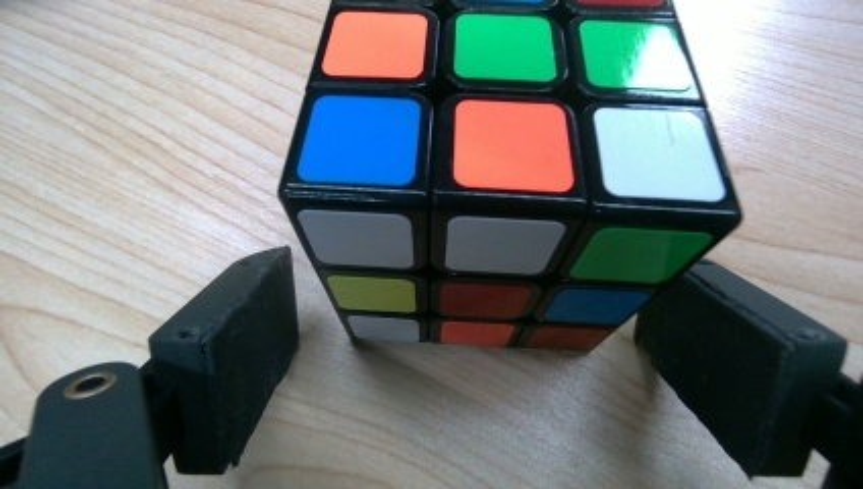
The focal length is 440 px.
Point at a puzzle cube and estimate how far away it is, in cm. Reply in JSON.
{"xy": [503, 174], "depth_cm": 4.9}
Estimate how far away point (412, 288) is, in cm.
6.7
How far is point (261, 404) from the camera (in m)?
0.08
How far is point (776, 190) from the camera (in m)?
0.12
